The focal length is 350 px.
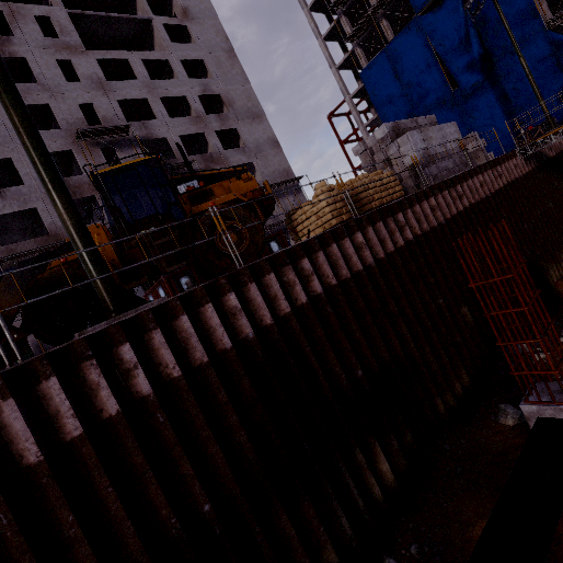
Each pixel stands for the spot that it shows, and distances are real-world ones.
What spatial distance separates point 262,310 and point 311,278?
58.8 inches

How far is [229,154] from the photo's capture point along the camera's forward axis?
119 ft

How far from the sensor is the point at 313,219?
35.5 ft

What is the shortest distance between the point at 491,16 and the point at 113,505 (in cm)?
3926

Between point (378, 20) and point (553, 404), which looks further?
point (378, 20)

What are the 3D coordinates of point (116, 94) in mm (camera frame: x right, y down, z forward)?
(-14458, -16627, 31805)

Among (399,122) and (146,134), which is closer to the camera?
(399,122)

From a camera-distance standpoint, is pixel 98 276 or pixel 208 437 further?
pixel 98 276

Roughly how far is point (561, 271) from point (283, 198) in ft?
91.6

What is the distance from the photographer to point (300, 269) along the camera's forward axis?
7904 millimetres

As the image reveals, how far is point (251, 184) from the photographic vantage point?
10.7m

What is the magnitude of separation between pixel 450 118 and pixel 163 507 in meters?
38.4

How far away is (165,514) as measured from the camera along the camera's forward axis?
215 inches

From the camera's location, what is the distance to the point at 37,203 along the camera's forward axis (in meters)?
26.9

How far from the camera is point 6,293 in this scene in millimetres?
8952

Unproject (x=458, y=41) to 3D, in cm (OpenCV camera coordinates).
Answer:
(1595, -2159, 2979)

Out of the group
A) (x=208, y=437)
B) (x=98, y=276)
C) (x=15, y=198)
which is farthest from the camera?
(x=15, y=198)

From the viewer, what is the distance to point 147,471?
215 inches

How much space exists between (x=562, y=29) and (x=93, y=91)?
3955 cm

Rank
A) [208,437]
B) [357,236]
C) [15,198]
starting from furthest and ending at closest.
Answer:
[15,198] → [357,236] → [208,437]

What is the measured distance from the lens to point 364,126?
4278 centimetres

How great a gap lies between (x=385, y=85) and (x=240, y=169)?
33658mm

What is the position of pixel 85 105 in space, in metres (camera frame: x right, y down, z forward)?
(-16.93, -15.44, 31.58)
